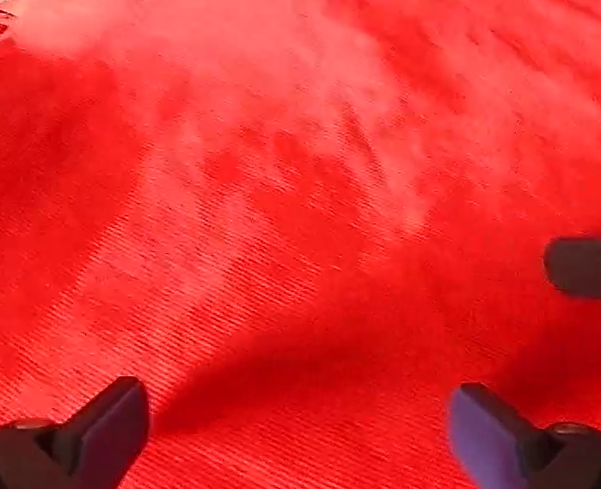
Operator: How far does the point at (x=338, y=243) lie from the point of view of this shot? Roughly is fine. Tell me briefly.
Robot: The point at (x=338, y=243) lies at roughly 8 inches from the camera.
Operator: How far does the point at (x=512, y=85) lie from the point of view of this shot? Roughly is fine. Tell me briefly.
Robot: The point at (x=512, y=85) lies at roughly 11 inches from the camera.
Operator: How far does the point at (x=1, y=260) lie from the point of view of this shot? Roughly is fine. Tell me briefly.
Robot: The point at (x=1, y=260) lies at roughly 8 inches from the camera.
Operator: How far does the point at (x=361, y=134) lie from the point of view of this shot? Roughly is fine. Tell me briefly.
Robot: The point at (x=361, y=134) lies at roughly 10 inches from the camera.
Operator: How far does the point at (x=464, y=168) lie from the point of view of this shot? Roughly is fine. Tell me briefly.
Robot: The point at (x=464, y=168) lies at roughly 9 inches from the camera.
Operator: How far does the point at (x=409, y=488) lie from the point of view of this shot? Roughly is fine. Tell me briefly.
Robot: The point at (x=409, y=488) lies at roughly 6 inches from the camera.
